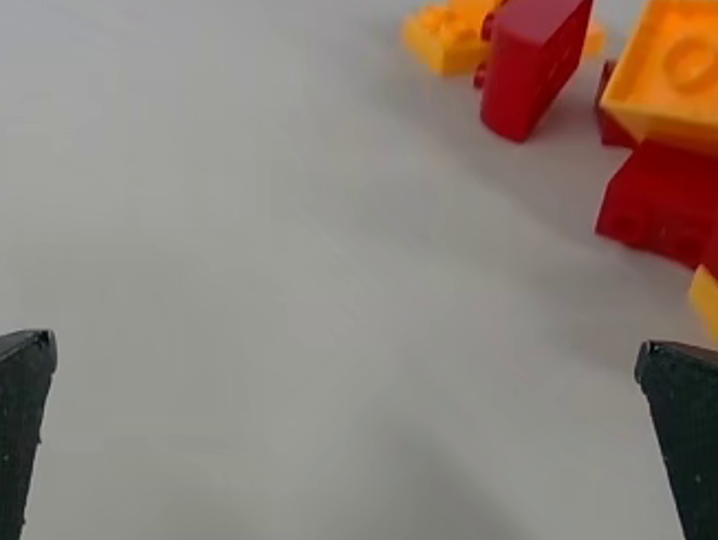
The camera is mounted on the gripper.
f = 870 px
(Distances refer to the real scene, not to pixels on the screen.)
Q: Find the distance between the spot at (470, 408) and the spot at (529, 261). No need to be exact.
A: The 3D distance between the spot at (470, 408) and the spot at (529, 261) comes to 5 cm.
Q: Which sits further from the lens, the spot at (503, 177) or the spot at (470, 408)?
A: Comparing the spot at (503, 177) and the spot at (470, 408), the more distant object is the spot at (503, 177).
Q: distance from camera to the spot at (463, 538)? No need to be exact.
A: The depth of the spot at (463, 538) is 14 cm.
Q: How far is the spot at (476, 243) away from the spot at (708, 162)? No need to be exact.
A: The direct distance between the spot at (476, 243) and the spot at (708, 162) works out to 6 cm.
Q: what's the real distance the spot at (377, 186) to the spot at (463, 538)
No need to be exact.
A: The distance of the spot at (377, 186) from the spot at (463, 538) is about 11 cm.
Q: Please report the distance between the lens and the spot at (377, 186). No need to be exact.
A: The image puts the spot at (377, 186) at a depth of 24 cm.
